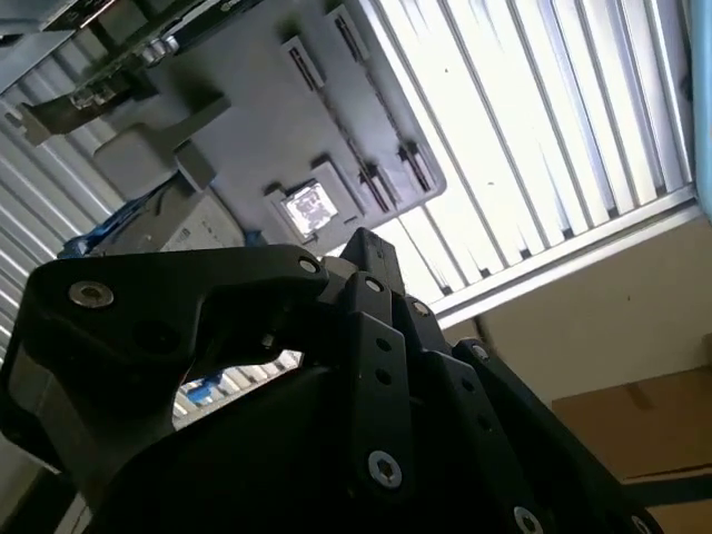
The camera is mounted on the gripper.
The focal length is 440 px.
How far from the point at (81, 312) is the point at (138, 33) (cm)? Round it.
31 centimetres.
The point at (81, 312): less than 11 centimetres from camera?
Yes.
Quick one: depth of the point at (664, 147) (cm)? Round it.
35 centimetres.
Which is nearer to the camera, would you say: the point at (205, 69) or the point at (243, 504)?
The point at (243, 504).
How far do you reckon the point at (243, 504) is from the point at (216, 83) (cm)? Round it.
32 centimetres.
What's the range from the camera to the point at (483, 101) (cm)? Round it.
33 centimetres.
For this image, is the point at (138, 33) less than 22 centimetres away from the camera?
No.
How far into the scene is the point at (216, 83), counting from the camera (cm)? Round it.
32 centimetres.
